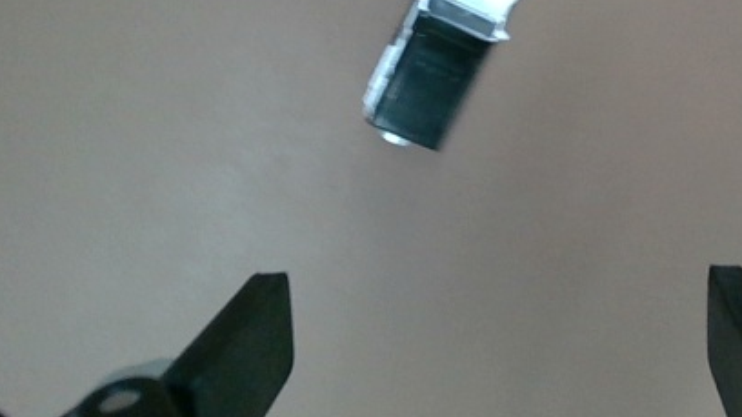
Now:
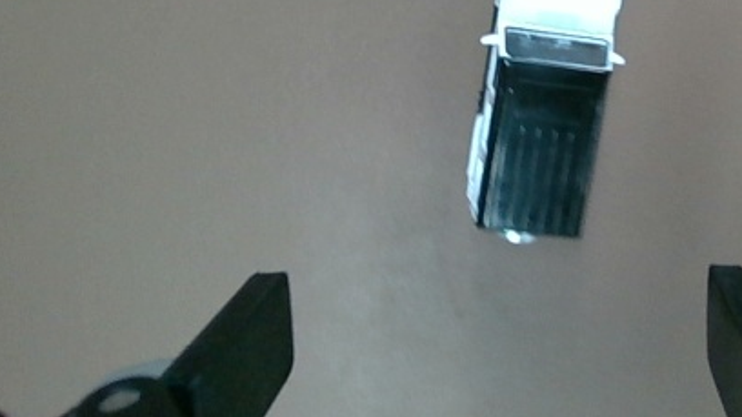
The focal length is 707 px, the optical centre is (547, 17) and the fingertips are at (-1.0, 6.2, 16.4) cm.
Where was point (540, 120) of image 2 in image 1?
[435, 61]
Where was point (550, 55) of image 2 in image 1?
[455, 19]
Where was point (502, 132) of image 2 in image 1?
[407, 61]
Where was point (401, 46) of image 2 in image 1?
out of view
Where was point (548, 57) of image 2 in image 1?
[454, 20]
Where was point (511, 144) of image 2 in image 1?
[410, 72]
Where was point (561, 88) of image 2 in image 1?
[456, 44]
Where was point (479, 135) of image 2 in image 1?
[387, 59]
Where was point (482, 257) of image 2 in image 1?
[364, 147]
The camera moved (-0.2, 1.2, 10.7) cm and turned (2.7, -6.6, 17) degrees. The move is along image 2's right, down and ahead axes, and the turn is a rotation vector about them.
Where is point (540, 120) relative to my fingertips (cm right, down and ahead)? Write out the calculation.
Match in image 1: (435, 61)
Lens distortion: small
With the camera's turn undone = (435, 61) rotated by (-2.7, 6.6, -17) degrees = (538, 112)
Parallax in y = 112 - 120 = -8 px, too small to triangulate
Depth ≈ 27.7 cm
Right of the camera = (x - centre x) · depth / focal length = (540 - 547) · 27.7 / 707 = -0.3 cm
Down from the camera = (y - centre y) · depth / focal length = (120 - 17) · 27.7 / 707 = 4.0 cm
From the fingertips = (right, down, depth) - fingertips = (-0.3, 4.0, 27.7) - (-1.0, 6.2, 16.4) = (0.7, -2.2, 11.3) cm
Between the fingers? no
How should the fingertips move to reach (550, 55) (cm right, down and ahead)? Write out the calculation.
Match in image 1: (455, 19)
Lens distortion: small, but the parallax is too slight for a reliable depth
Depth ≈ 27.5 cm
Right of the camera = (x - centre x) · depth / focal length = (550 - 547) · 27.5 / 707 = 0.1 cm
Down from the camera = (y - centre y) · depth / focal length = (55 - 17) · 27.5 / 707 = 1.5 cm
From the fingertips = (right, down, depth) - fingertips = (0.1, 1.5, 27.5) - (-1.0, 6.2, 16.4) = (1.1, -4.7, 11.1) cm
Between the fingers? no
